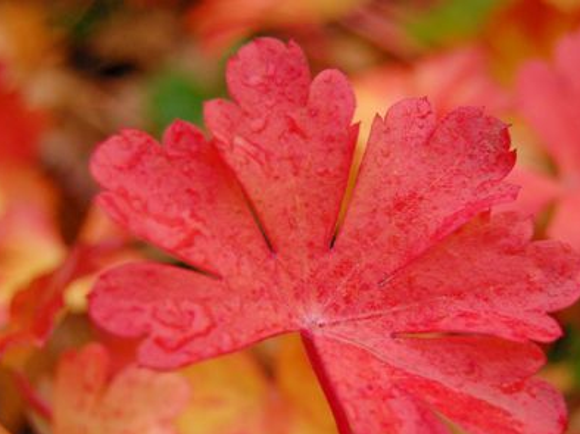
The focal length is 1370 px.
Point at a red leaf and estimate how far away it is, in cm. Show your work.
Pixel: (351, 278)
Edges: (112, 137), (563, 406)
Span in the image = sqrt((563 - 112)**2 + (406 - 137)**2) = 525 px
True span ~ 6.1 cm
Distance from the camera = focal length * true span / span in the image = 1370 * 6.1 / 525 = 15.9 cm
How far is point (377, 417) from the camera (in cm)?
15.4
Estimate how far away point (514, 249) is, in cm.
15.9
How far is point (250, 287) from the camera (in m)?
0.160
